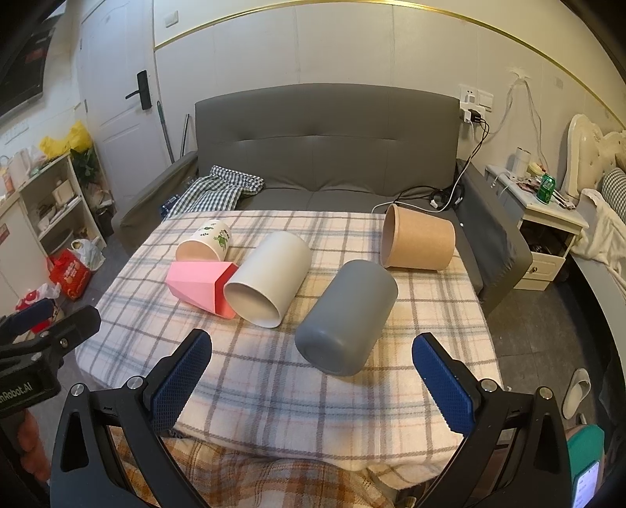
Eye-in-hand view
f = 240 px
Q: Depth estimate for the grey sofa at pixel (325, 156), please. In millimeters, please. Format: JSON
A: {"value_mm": 888}
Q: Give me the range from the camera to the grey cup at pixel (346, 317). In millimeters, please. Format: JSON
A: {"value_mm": 196}
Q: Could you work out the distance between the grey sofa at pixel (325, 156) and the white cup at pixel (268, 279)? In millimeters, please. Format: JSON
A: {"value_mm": 792}
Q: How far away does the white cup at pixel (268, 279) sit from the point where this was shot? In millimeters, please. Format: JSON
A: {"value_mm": 232}
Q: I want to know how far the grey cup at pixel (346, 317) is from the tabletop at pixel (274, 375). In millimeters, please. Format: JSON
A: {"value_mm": 98}
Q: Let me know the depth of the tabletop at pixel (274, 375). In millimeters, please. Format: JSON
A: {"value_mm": 220}
